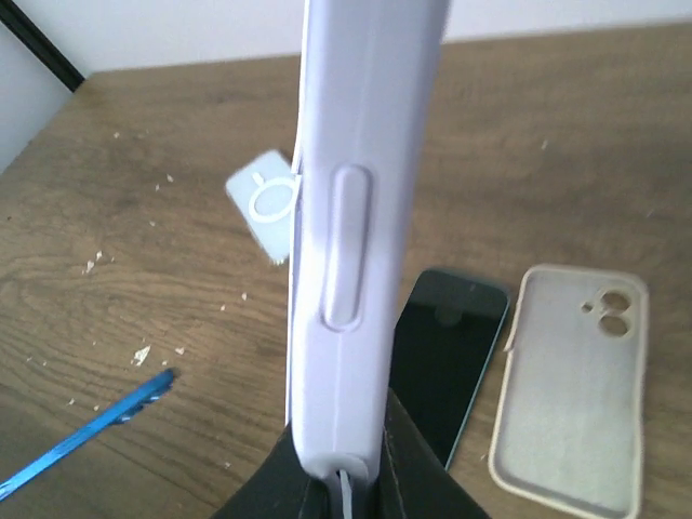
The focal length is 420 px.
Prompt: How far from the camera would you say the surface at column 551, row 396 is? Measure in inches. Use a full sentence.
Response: In this image, the depth of the surface at column 551, row 396 is roughly 10.4 in.

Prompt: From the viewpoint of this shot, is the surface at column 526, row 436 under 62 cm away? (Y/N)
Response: Y

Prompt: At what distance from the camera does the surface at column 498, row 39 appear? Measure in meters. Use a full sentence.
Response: The depth of the surface at column 498, row 39 is 0.469 m.

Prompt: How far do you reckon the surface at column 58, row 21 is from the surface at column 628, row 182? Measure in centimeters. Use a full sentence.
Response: The surface at column 58, row 21 and the surface at column 628, row 182 sit about 86.8 cm from each other.

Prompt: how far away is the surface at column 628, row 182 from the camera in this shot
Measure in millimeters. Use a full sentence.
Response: The surface at column 628, row 182 lies at roughly 327 mm from the camera.

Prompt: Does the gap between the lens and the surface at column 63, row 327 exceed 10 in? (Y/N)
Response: Y

